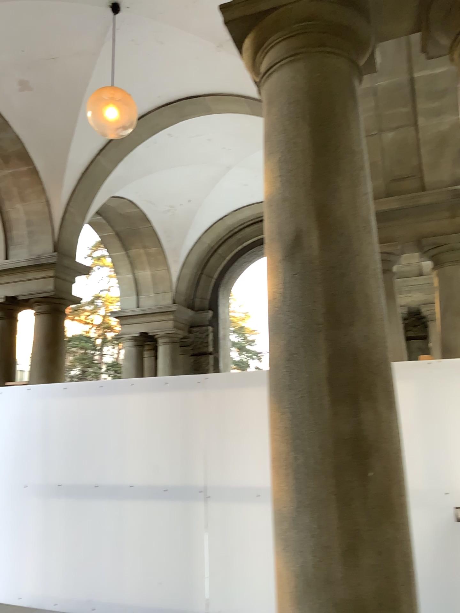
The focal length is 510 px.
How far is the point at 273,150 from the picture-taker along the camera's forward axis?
1743 millimetres

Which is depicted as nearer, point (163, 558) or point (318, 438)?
point (318, 438)

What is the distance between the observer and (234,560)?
4.25 meters

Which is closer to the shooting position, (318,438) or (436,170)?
(318,438)

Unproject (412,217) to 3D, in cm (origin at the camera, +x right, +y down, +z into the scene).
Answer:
(159, -71, 442)

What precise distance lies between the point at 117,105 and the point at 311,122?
2801 mm

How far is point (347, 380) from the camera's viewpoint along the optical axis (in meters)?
1.47

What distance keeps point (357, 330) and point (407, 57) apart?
368cm

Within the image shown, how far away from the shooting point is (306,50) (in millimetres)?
1751

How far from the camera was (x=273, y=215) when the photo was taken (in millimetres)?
1679

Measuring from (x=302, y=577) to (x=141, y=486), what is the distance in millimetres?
3536

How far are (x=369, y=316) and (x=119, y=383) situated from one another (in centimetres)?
384

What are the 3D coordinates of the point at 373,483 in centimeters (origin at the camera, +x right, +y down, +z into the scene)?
(40, 51, 140)

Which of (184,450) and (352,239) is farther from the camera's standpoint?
(184,450)

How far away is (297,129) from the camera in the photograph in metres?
1.68

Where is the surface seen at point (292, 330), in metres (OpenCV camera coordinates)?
(0.19, 0.09, 1.56)

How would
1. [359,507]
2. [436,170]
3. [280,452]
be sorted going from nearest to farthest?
[359,507] → [280,452] → [436,170]

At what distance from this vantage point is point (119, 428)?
4875 mm

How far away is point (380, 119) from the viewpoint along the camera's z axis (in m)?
4.53

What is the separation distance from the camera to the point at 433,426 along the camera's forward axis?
3.94 m

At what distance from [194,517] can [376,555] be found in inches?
134

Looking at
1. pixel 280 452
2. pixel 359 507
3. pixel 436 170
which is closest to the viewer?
pixel 359 507

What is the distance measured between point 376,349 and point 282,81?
97cm
